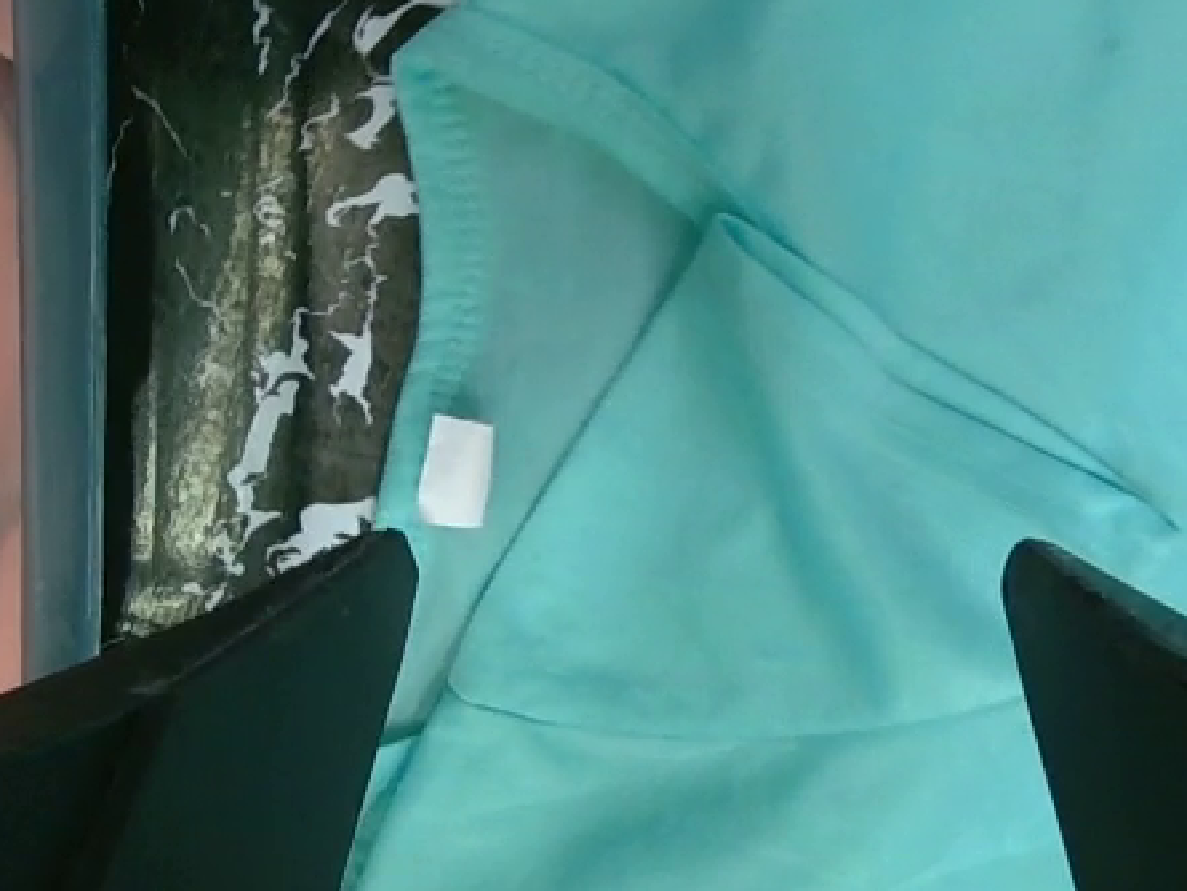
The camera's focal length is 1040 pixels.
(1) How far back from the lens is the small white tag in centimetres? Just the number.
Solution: 24.6
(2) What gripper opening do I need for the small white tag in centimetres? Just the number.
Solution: 1.5
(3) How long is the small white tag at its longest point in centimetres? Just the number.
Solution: 2.6
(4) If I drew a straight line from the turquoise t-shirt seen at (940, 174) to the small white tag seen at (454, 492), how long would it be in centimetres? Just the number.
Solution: 13.9
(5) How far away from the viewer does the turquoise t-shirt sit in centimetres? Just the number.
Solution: 25.2
